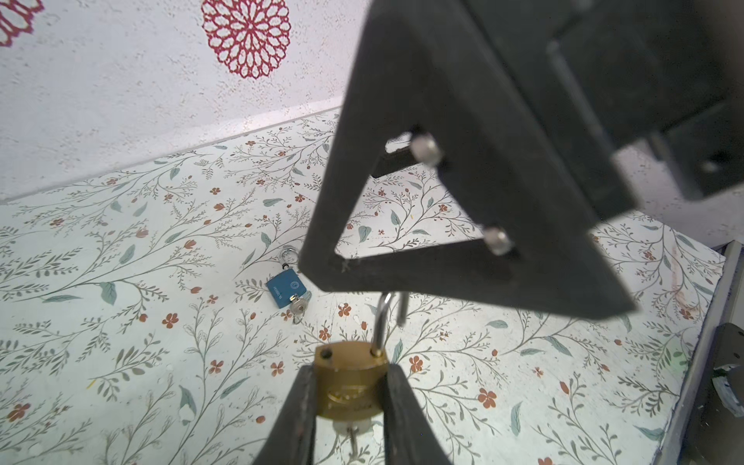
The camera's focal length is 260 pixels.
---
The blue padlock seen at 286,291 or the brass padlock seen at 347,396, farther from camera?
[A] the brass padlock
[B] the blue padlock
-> [B] the blue padlock
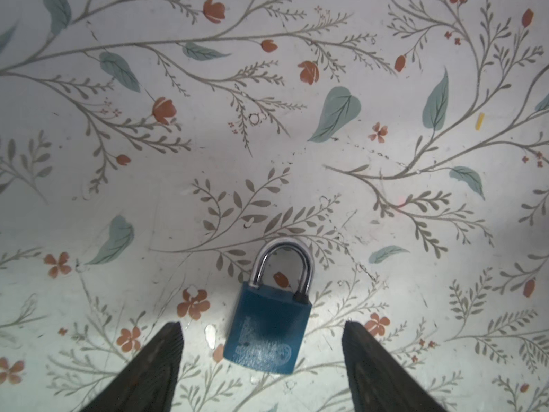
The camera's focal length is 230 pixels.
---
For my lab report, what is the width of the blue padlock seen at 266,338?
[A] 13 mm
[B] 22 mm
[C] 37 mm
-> [C] 37 mm
